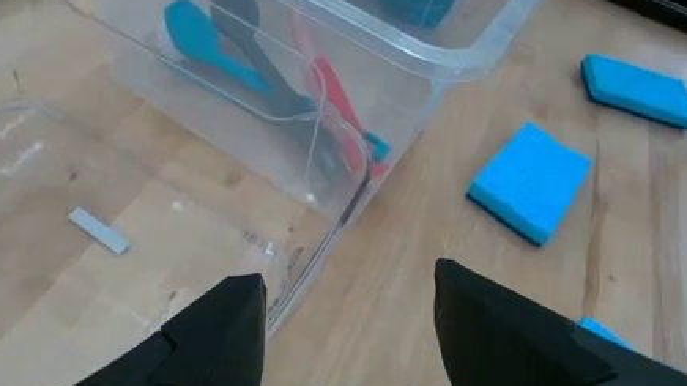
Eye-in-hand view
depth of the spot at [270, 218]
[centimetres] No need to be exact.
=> 32 cm
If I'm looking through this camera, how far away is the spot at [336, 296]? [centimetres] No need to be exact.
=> 30 cm
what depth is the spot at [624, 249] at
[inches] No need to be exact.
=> 15 in
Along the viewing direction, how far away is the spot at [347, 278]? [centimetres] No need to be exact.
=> 31 cm
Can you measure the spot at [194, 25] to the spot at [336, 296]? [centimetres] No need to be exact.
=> 17 cm
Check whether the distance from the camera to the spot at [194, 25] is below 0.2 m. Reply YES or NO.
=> NO
